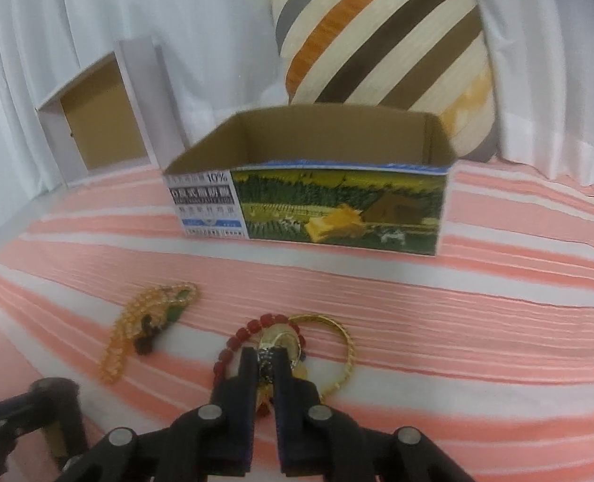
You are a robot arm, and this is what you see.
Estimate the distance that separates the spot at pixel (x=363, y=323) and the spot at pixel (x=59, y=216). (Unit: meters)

It's about 0.658 m.

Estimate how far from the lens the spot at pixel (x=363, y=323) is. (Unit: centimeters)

It's about 19.6 cm away.

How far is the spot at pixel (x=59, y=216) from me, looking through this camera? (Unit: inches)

Around 19.3 in.

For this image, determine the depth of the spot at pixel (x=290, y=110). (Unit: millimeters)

385 mm.

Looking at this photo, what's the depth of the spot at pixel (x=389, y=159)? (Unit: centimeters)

About 38.6 cm.

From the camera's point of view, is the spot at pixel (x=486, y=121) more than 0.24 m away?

Yes

